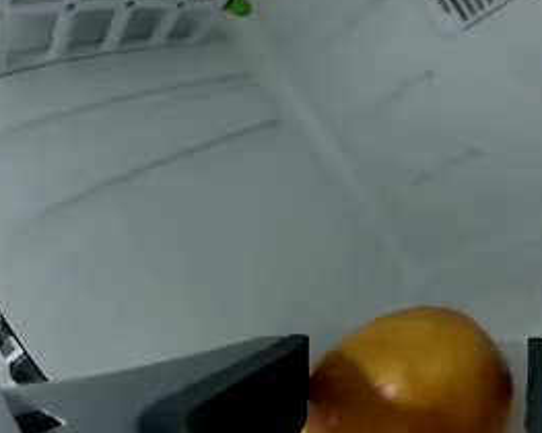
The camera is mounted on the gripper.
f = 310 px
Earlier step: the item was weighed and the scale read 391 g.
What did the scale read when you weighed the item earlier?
391 g
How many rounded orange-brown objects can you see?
I can see one.
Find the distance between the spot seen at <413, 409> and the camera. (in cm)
about 7.5 centimetres
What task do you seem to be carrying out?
I seem to be using my gripper to pick up or place a rounded orange-brown object inside a white compartment.
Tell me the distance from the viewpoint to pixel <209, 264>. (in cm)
about 16.7 centimetres
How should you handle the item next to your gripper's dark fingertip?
I should hold it gently but securely, since its smooth, rounded surface could slip or get bruised.
